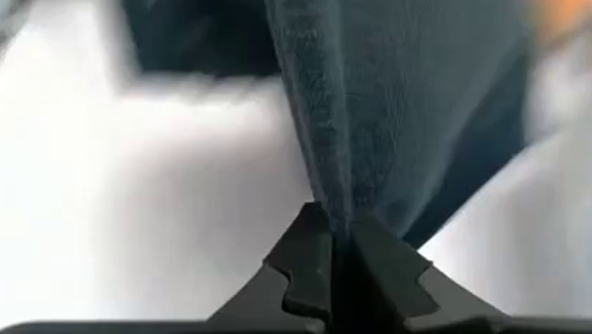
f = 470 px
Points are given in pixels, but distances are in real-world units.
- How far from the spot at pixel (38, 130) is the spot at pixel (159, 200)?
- 6 inches
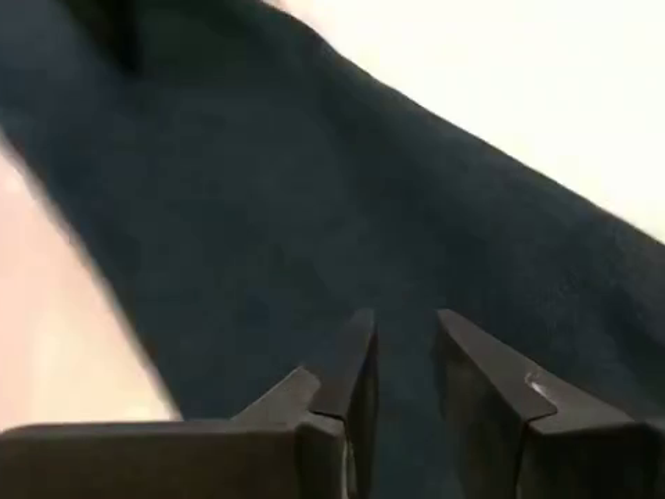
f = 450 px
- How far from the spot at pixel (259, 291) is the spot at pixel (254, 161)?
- 3 inches
